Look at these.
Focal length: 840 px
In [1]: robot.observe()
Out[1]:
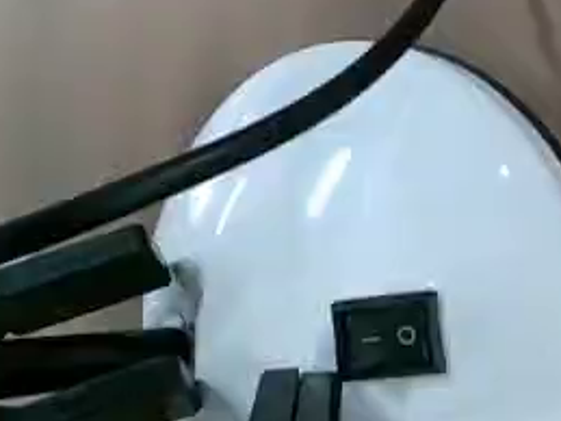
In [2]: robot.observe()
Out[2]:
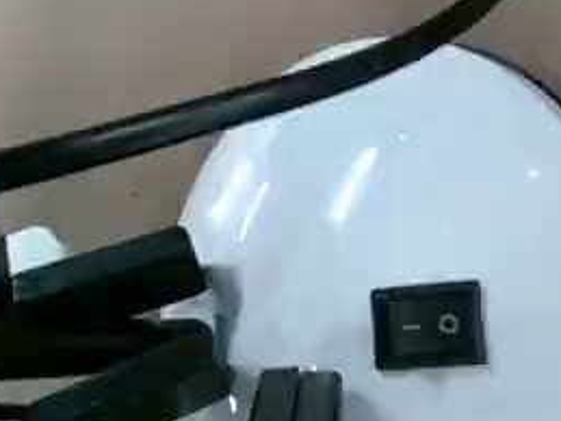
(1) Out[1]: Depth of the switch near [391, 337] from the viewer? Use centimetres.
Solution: Approximately 18 centimetres.
